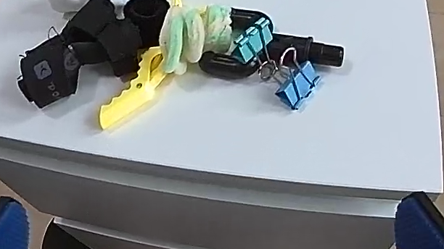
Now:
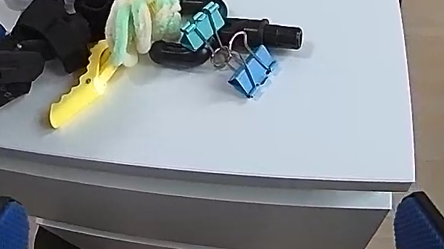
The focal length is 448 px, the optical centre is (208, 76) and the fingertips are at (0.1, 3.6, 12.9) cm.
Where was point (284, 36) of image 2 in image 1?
[328, 54]
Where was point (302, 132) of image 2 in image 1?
[341, 143]
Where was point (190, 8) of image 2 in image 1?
[240, 22]
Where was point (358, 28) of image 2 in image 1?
[393, 48]
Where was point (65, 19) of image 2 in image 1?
[116, 24]
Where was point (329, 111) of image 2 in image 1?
[365, 124]
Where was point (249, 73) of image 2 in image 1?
[296, 86]
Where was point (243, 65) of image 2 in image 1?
[290, 79]
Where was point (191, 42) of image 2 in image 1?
[242, 54]
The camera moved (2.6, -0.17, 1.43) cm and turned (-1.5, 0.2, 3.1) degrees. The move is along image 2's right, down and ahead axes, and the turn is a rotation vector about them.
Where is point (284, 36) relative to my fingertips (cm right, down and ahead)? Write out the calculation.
In image 1: (328, 54)
Lens distortion: small
Without the rotation = (328, 54) rotated by (1.5, -0.2, -3.1) degrees = (325, 36)
Disparity in x = 325 - 284 = 41 px
Pixels from centre = 325 - 208 = 117 px
Depth = (focal length * move right - pixels from centre * move ahead) / disparity = (448 * 2.6 - 117 * 1.43) / 41 = (1164.8 - 167.31) / 41 = 997.49 / 41 = 24.3 cm
Right of the camera = (x - centre x) * depth / focal length = (284 - 208) * 24.3 / 448 = 4.1 cm
Down from the camera = (y - centre y) * depth / focal length = (36 - 76) * 24.3 / 448 = -2.2 cm
From the fingertips = (right, down, depth) - fingertips = (4.1, -2.2, 24.3) - (0.1, 3.6, 12.9) = (4.0, -5.8, 11.4) cm
Would closing now pinch that exact spot? no
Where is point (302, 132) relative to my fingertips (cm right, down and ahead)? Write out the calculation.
In image 1: (341, 143)
Lens distortion: too large to triangulate
Depth by eye ≈ 21.6 cm
Right of the camera = (x - centre x) * depth / focal length = (302 - 208) * 21.6 / 448 = 4.5 cm
Down from the camera = (y - centre y) * depth / focal length = (132 - 76) * 21.6 / 448 = 2.7 cm
From the fingertips = (right, down, depth) - fingertips = (4.5, 2.7, 21.6) - (0.1, 3.6, 12.9) = (4.4, -0.9, 8.7) cm
Would closing now pinch that exact spot? no
